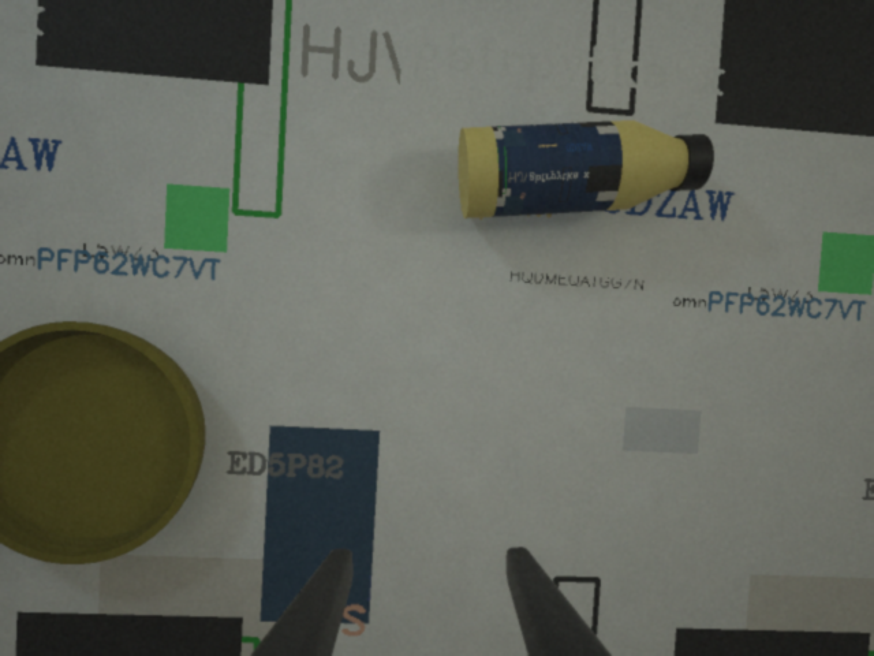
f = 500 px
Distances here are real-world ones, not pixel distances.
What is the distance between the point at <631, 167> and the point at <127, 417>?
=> About 31cm
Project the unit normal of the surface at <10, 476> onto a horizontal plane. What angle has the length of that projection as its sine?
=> About 0°
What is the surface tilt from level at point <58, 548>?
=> About 79°
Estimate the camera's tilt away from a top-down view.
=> About 4°
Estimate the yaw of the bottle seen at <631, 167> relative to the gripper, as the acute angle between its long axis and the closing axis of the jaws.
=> About 4°
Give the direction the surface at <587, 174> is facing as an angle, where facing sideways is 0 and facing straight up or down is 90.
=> About 67°
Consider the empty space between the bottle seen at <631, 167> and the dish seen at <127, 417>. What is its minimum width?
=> About 18cm
